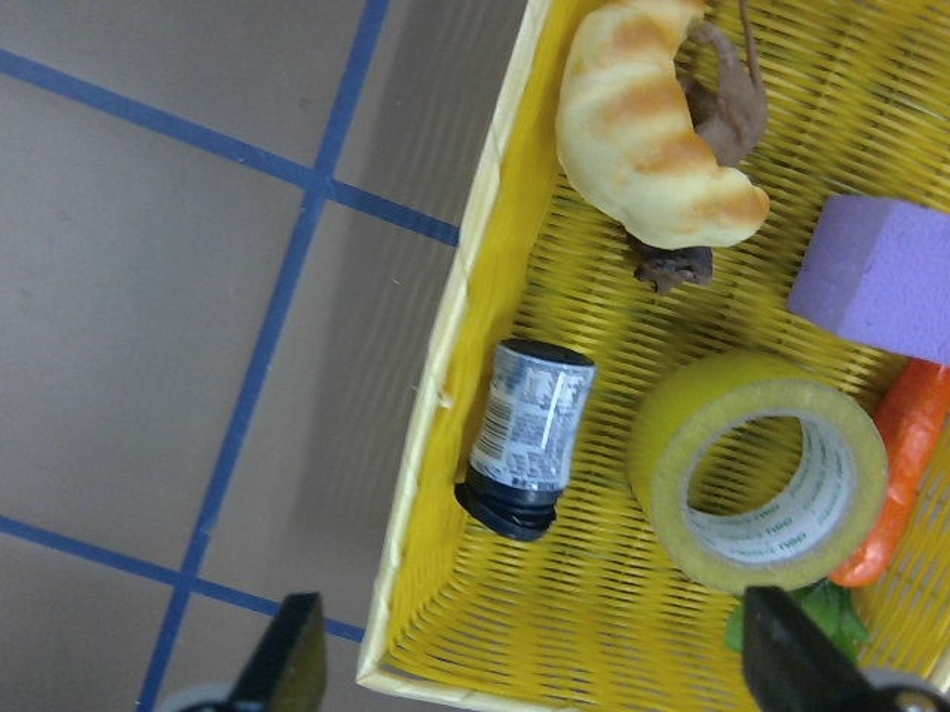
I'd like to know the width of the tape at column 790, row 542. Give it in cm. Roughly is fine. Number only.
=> 11
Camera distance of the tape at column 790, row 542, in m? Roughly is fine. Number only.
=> 0.34
